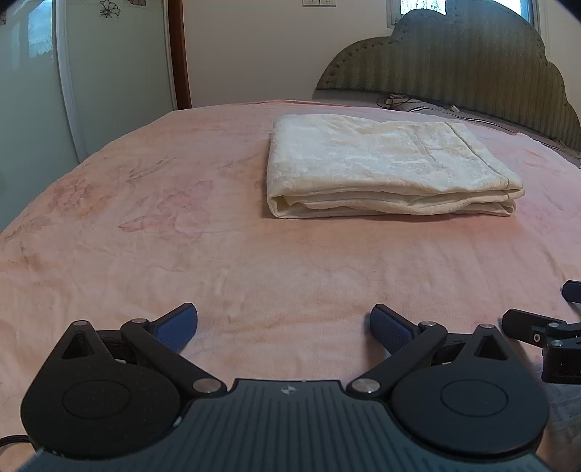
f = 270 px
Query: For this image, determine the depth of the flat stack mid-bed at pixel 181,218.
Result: roughly 22.1 centimeters
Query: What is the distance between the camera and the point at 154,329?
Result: roughly 9.2 centimeters
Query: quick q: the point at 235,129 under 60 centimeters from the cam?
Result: yep
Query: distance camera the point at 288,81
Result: roughly 125.4 centimeters
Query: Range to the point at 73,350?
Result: roughly 6.6 centimeters
